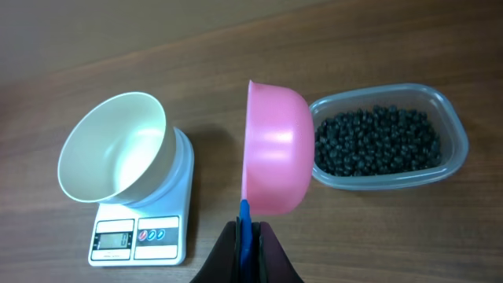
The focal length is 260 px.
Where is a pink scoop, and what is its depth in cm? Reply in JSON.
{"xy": [278, 161], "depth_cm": 10.1}
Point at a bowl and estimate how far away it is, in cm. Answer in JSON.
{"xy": [409, 95], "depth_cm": 29.6}
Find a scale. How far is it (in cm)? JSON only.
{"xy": [138, 238], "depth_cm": 35.4}
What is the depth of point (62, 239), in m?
0.413
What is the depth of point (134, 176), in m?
0.388
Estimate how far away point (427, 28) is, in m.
0.411
